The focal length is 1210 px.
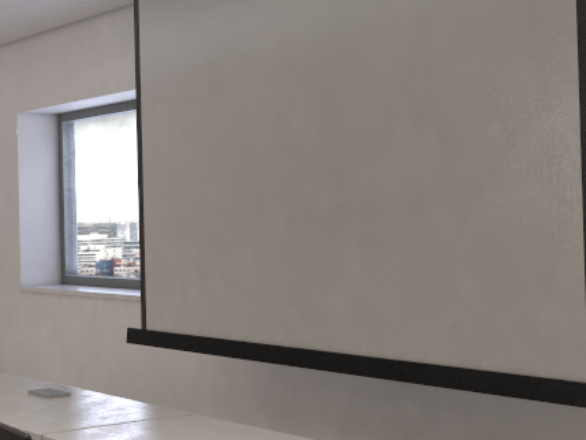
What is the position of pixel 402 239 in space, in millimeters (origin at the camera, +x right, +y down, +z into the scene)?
(471, 85, 5302)

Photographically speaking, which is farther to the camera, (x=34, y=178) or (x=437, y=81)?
(x=34, y=178)

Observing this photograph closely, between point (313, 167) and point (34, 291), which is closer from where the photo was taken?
point (313, 167)

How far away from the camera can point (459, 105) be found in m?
5.01

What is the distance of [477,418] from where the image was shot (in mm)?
5853

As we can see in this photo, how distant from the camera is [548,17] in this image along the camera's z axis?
4.64 m

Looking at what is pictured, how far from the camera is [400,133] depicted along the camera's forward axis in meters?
5.29

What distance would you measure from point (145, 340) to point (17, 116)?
348 centimetres

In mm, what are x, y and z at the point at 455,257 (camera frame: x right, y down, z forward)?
(667, 154, 5056)

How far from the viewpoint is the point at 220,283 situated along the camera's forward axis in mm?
6406

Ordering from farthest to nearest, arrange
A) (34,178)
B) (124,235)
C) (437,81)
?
(34,178)
(124,235)
(437,81)

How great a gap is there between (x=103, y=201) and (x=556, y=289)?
5.50 meters

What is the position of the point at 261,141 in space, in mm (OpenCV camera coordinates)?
(-159, -396, 6090)

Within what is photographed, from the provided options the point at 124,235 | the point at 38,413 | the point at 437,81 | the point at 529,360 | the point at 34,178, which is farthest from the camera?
the point at 34,178

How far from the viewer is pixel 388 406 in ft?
20.8

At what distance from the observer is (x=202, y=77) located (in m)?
6.49

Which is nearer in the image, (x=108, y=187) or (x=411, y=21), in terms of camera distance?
(x=411, y=21)

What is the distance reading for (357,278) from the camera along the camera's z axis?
5541 millimetres

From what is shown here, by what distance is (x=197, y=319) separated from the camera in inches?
259

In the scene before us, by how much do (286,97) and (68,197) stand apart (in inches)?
176

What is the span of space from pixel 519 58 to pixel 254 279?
78.6 inches

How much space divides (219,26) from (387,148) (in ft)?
4.78

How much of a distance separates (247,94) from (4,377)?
196 centimetres
